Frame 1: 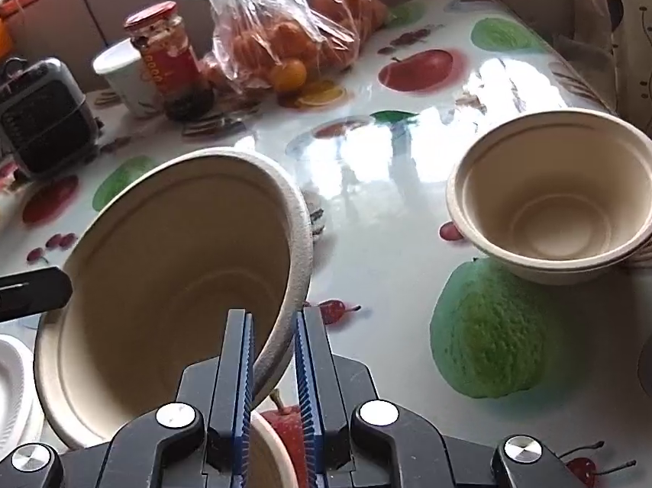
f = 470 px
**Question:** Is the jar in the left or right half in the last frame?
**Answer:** left

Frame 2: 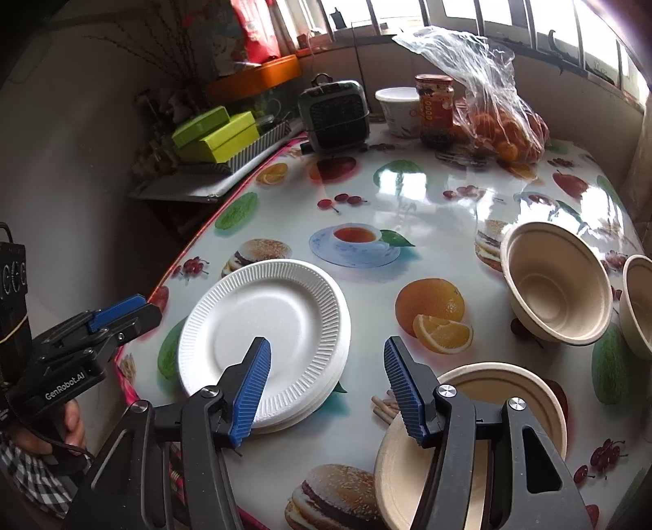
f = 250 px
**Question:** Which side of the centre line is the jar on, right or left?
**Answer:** right

